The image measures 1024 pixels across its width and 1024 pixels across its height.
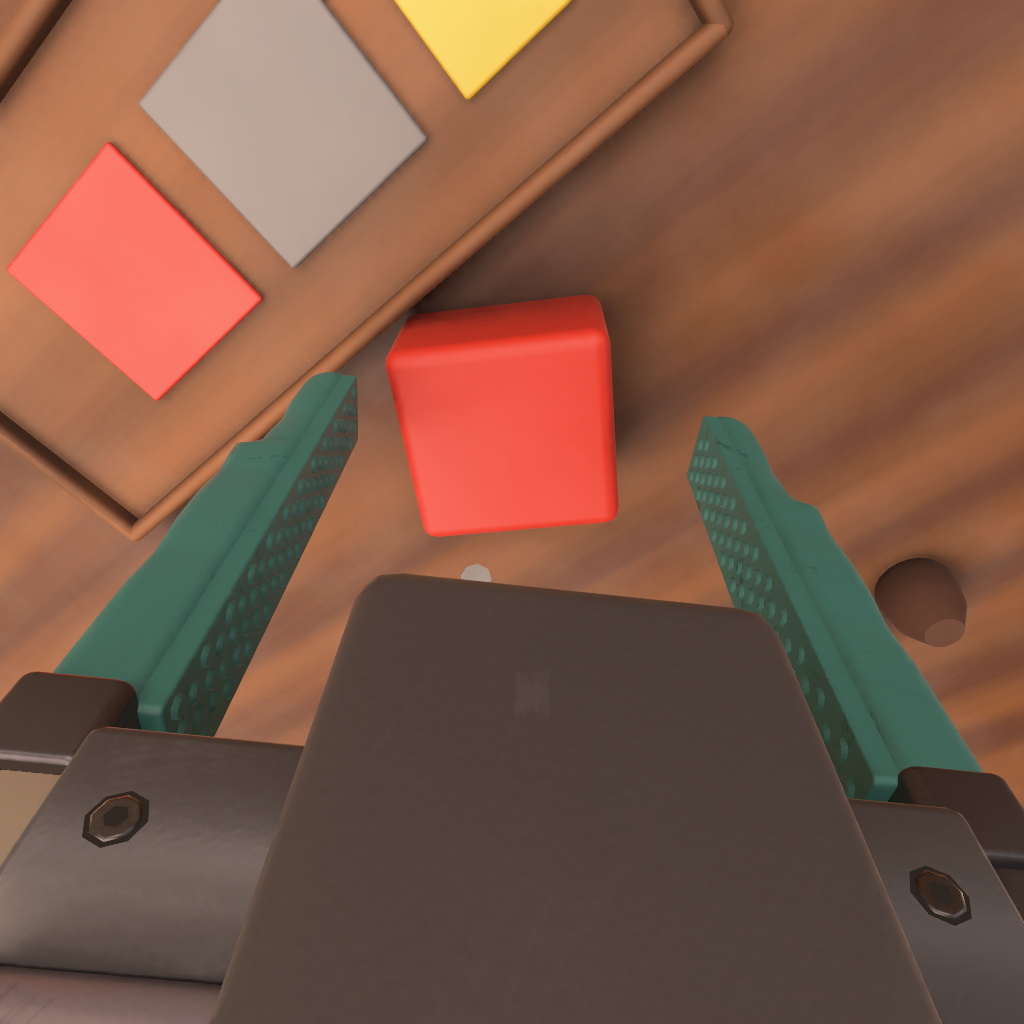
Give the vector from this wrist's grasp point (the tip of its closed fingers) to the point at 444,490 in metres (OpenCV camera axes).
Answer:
(-0.022, 0.015, 0.018)

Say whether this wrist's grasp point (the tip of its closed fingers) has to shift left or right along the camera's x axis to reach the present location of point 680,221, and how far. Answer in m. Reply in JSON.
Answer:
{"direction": "right", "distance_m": 0.040}

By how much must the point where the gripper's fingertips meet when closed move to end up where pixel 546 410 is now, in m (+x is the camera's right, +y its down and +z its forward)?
(0.005, -0.005, 0.005)

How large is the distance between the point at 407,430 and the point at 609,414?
51mm

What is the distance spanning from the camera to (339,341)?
0.192 m

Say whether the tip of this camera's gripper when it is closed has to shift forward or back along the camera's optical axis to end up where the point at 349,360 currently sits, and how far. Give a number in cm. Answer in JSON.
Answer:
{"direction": "forward", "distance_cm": 2.3}

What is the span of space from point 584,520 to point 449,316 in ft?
0.216

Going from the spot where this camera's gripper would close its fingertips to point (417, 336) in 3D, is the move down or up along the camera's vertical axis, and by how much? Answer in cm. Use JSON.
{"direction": "up", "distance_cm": 2.4}

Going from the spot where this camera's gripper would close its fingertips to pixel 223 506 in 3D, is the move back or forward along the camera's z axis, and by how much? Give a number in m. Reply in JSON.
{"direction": "back", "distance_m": 0.057}

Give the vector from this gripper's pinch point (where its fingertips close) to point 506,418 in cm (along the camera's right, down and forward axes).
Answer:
(-0.5, -0.3, 0.6)

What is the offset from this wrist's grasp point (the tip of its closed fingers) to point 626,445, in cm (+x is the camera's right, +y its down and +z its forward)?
(3.2, 0.0, 4.8)

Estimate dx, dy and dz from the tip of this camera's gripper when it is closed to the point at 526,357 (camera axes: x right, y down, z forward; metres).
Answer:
(0.000, -0.016, -0.002)

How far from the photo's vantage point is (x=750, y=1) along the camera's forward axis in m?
0.155

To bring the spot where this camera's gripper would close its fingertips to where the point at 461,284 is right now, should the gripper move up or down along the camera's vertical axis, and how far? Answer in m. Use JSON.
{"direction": "up", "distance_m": 0.042}

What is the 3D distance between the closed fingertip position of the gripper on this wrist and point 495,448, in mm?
14

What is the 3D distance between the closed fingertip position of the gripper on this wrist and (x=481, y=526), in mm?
36

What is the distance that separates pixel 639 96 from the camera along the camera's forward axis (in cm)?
15.3

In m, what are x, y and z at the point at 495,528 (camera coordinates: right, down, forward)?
(-0.005, 0.005, 0.192)

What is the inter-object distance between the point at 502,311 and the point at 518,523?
57mm

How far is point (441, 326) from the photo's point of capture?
18.0cm
